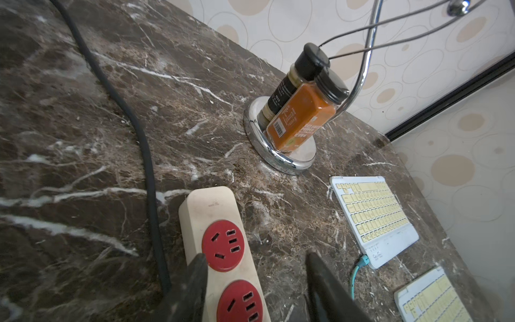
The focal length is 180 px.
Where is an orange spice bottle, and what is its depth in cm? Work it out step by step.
Location: (308, 110)
Opposite edges: (291, 96), (320, 127)
Apparent span = √((320 - 291)² + (127 - 96)²) = 42 px
Real span ≈ 5.2 cm
Depth = focal length · real span / apparent span = 180 · 5.2 / 42 = 22.3 cm
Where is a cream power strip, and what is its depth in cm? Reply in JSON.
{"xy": [212, 225], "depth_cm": 15.0}
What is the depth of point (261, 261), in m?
0.190
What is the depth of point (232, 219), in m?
0.163
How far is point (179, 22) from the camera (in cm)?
33.5
